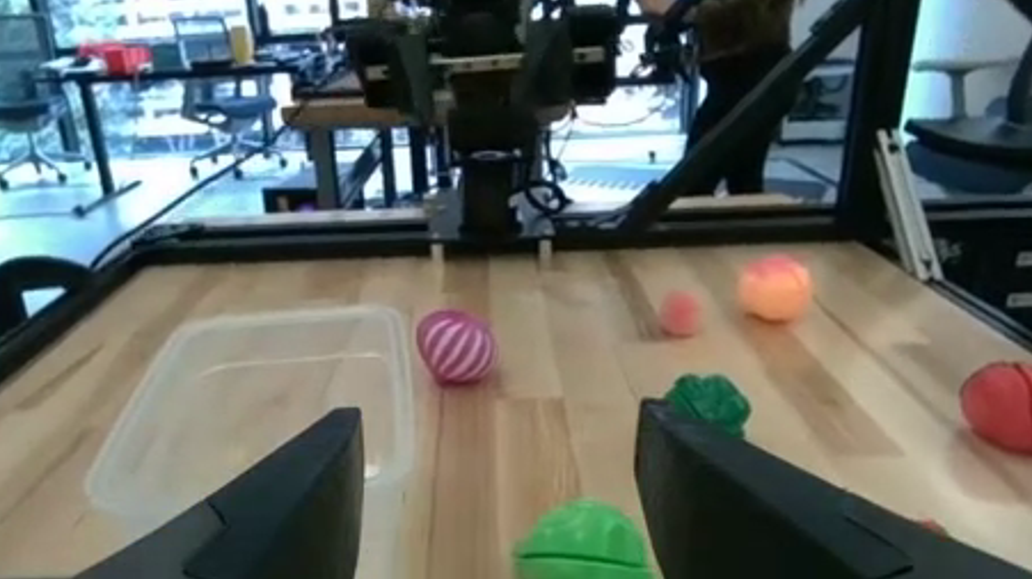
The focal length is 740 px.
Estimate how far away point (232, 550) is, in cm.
6.4
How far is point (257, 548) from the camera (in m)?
0.064
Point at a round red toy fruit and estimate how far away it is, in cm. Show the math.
Location: (1017, 403)
Edges: (1009, 450), (1019, 365)
Apparent span = sqrt((1019 - 1009)^2 + (450 - 365)^2) = 86 px
Physical span: about 4.6 cm
Depth = focal length * physical span / apparent span = 740 * 4.6 / 86 = 39.6 cm
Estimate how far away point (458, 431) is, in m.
0.453
